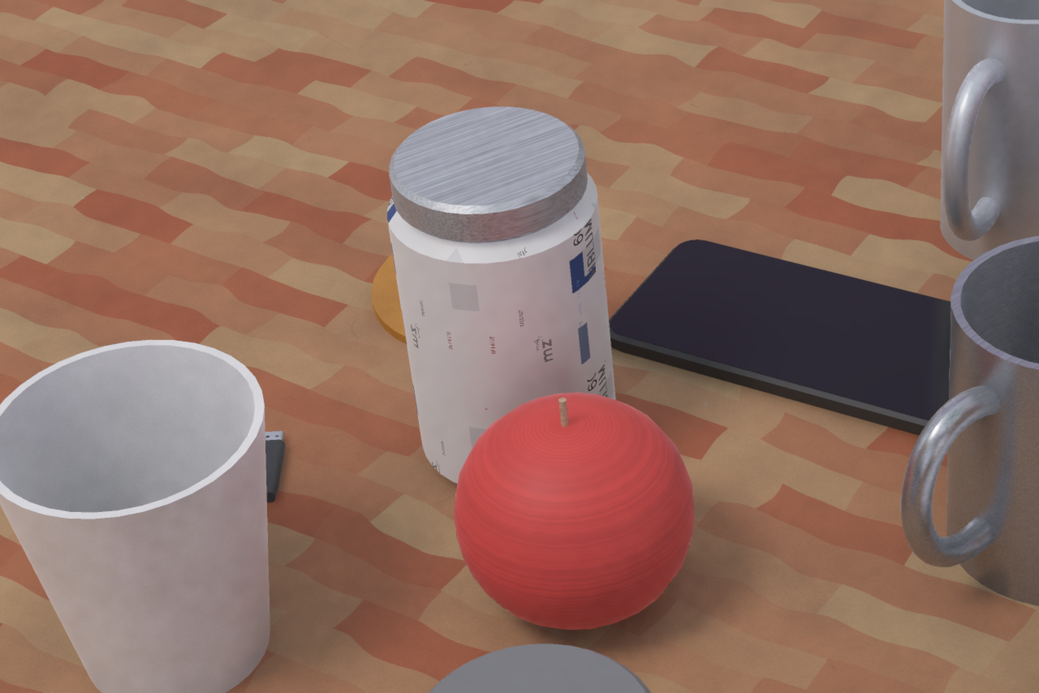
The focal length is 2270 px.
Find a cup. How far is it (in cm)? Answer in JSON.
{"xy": [158, 560], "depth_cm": 71.1}
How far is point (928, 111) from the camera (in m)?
1.02
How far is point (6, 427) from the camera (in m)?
0.74
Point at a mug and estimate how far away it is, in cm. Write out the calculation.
Pixel: (986, 430)
Edges: (970, 264), (970, 574)
Size in the image = 574 - 264 = 310 px
Physical size: about 10.8 cm
Distance from the camera = focal length * physical size / size in the image = 2270 * 10.8 / 310 = 79.1 cm
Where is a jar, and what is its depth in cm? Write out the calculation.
Pixel: (496, 271)
Edges: (401, 306), (604, 274)
Size in the image = sqrt((604 - 401)^2 + (306 - 274)^2) = 206 px
Physical size: about 7.2 cm
Distance from the camera = focal length * physical size / size in the image = 2270 * 7.2 / 206 = 79.3 cm
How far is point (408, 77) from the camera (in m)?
1.09
